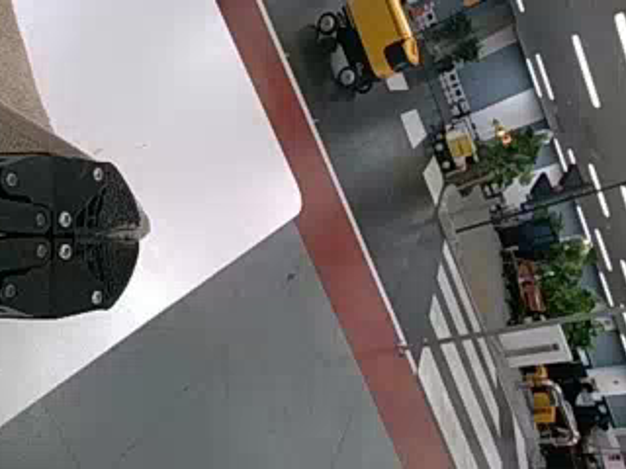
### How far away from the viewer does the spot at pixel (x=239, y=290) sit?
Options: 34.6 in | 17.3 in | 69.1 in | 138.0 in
69.1 in

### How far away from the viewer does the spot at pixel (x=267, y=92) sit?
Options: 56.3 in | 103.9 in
103.9 in

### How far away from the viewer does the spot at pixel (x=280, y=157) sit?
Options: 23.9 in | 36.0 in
23.9 in

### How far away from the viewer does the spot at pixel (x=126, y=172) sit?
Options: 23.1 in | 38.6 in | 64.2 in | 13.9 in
13.9 in

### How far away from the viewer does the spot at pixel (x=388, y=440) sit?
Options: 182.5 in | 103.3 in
103.3 in

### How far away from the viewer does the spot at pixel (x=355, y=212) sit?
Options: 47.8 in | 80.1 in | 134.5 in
134.5 in

